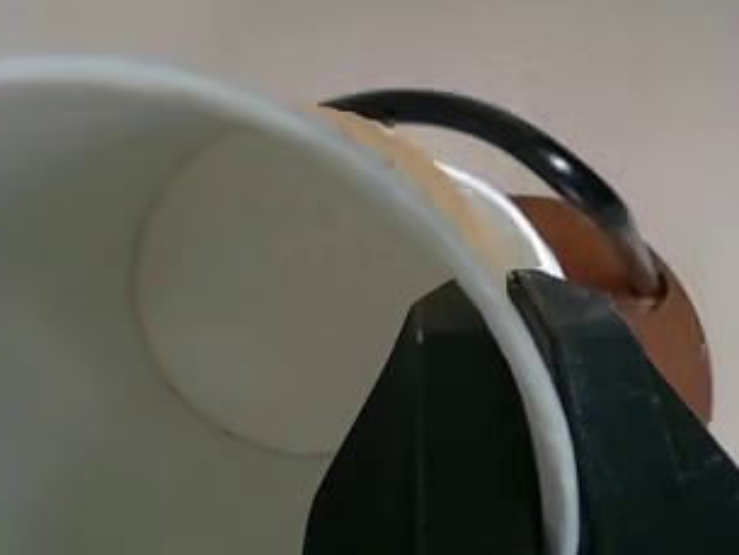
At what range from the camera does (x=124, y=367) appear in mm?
134

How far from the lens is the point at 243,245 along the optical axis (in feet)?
0.430

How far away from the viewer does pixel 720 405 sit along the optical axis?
246 mm

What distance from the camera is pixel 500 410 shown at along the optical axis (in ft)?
0.220

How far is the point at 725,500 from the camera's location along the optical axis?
0.063m

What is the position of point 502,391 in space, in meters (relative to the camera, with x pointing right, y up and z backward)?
(0.010, -0.008, -0.068)

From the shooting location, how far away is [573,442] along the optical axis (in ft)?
0.212

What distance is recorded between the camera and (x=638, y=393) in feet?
0.221

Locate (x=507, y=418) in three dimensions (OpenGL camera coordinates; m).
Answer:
(0.010, -0.010, -0.067)

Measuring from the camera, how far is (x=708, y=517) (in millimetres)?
62

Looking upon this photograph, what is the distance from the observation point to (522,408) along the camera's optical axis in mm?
67

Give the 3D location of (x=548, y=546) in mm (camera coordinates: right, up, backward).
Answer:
(12, -17, -62)
